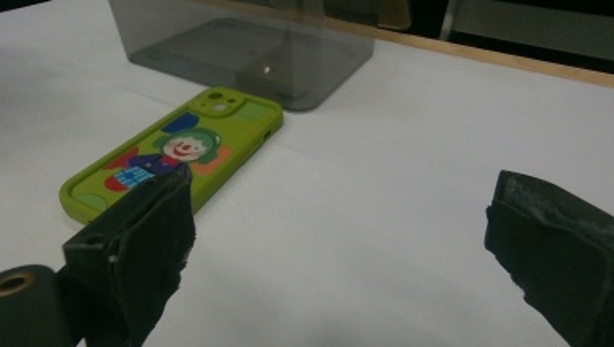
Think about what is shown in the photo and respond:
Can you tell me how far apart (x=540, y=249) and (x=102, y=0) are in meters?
0.647

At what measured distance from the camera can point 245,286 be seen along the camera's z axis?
0.558ft

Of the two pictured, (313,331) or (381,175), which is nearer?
(313,331)

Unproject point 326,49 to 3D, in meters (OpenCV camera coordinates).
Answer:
(0.015, -0.097, 0.273)

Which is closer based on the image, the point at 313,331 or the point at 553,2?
the point at 313,331

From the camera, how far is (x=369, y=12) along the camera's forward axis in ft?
1.068

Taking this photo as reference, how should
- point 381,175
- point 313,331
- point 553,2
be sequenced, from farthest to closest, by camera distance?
point 553,2 > point 381,175 > point 313,331

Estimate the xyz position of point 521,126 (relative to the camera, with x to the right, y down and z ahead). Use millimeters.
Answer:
(174, -38, 283)

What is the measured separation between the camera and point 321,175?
233 millimetres

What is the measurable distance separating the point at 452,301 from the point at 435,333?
19 mm

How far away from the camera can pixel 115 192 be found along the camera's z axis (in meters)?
0.201

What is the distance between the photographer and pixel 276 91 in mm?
284

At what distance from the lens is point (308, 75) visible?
10.70 inches

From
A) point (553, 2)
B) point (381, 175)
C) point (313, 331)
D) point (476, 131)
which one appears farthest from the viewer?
point (553, 2)

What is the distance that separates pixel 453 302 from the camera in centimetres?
16.7

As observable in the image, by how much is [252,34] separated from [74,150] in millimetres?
154

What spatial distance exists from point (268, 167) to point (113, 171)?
0.096 meters

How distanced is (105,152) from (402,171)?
20.8 cm

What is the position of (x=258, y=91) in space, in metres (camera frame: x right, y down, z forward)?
(-0.041, -0.069, 0.293)

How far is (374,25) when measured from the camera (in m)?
0.349

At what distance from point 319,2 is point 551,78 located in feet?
0.872

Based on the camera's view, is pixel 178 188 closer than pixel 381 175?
Yes

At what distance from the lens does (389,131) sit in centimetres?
27.4
